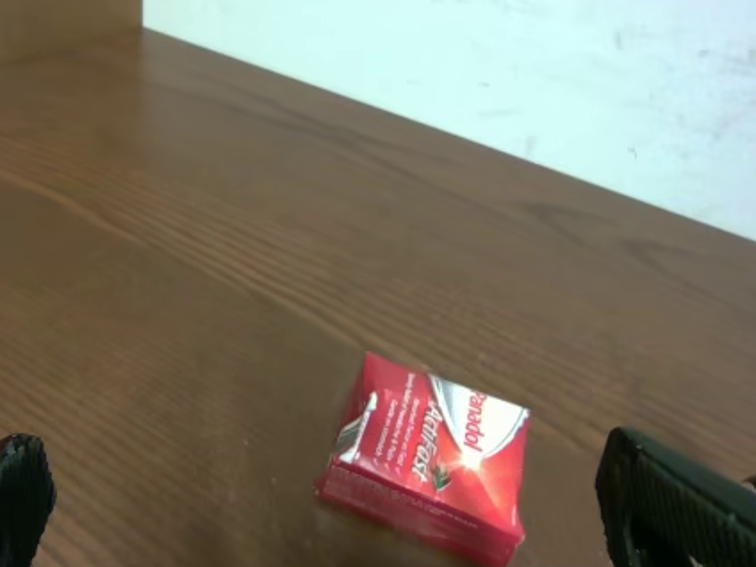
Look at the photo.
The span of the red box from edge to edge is 8 cm.
